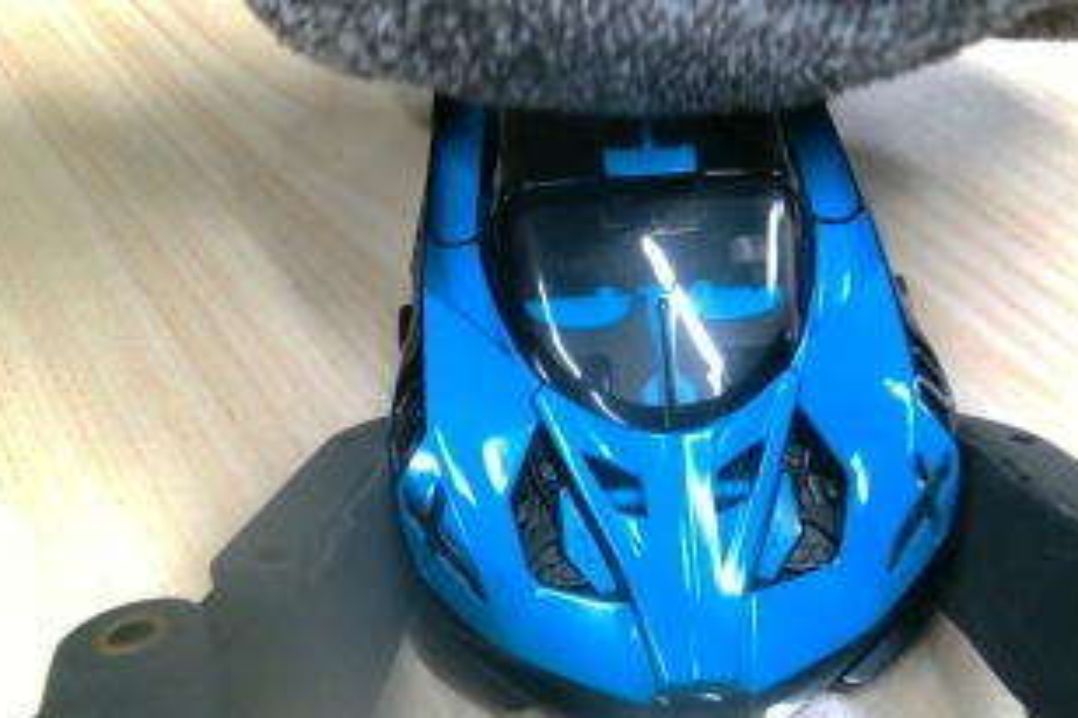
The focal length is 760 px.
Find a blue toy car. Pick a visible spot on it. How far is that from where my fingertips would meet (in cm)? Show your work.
Where the fingertips would meet: at (667, 464), depth ≈ 11.2 cm
Blue toy car: at (677, 450), depth ≈ 7.8 cm
Forward = object depth - fingertip depth = 7.8 - 11.2 = -3.4 cm
Right of the fingertips ≈ -0.2 cm
Down from the fingertips ≈ -0.3 cm
Straight-line distance = sqrt(forward^2 + right^2 + down^2) = sqrt((-3.4)^2 + (-0.2)^2 + (-0.3)^2) = 3.4 cm
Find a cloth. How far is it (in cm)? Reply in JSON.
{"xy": [610, 57], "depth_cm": 8.9}
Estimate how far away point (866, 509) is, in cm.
8.0
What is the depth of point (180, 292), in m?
0.131
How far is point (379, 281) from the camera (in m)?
0.131
